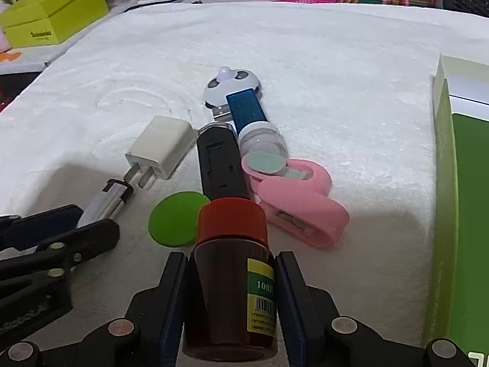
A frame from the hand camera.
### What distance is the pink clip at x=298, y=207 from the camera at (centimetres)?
Estimated at 16.0 centimetres.

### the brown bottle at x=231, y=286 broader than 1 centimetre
yes

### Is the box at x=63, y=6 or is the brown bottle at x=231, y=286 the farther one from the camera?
The box is further away.

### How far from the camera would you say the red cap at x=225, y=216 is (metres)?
Estimated at 0.115 metres.

